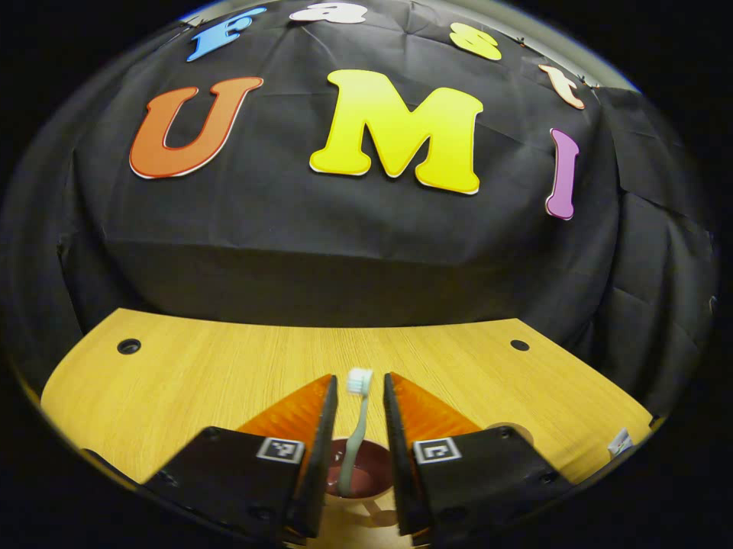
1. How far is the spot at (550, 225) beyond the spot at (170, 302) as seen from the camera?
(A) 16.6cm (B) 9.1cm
(A) 16.6cm
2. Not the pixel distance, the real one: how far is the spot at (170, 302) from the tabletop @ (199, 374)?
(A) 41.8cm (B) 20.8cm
(B) 20.8cm
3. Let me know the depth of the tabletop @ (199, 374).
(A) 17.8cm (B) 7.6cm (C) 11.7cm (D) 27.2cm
(D) 27.2cm
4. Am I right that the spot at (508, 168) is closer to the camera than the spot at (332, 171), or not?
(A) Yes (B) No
(B) No
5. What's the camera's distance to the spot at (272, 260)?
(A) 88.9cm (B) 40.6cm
(B) 40.6cm
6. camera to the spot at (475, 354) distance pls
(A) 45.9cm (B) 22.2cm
(A) 45.9cm
